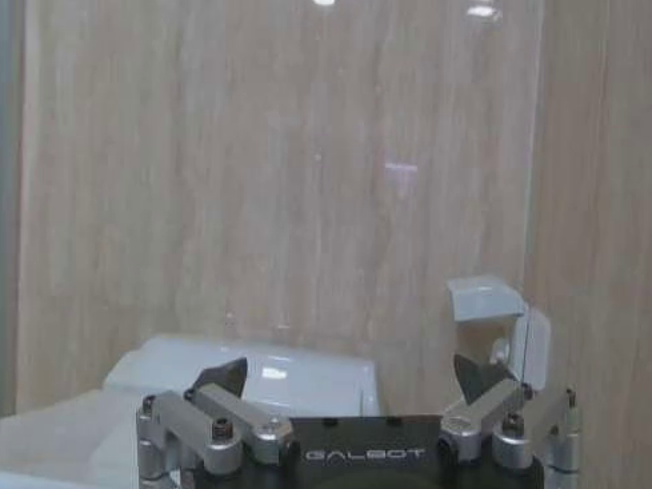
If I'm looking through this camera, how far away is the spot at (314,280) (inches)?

Roughly 35.3 inches.

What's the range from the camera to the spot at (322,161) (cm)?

That's 87.8 centimeters.

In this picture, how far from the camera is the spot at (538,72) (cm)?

It's 81.1 centimeters away.

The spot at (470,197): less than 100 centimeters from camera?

Yep.

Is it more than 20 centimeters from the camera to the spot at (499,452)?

Nope.

